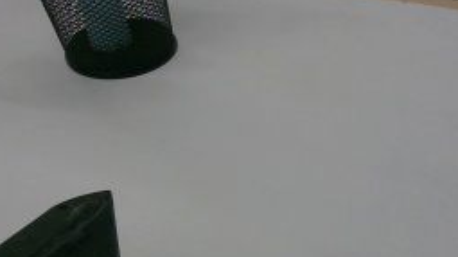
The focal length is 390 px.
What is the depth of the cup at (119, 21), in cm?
25.1
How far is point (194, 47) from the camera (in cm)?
30.7
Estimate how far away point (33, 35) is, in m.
0.318
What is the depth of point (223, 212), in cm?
19.5
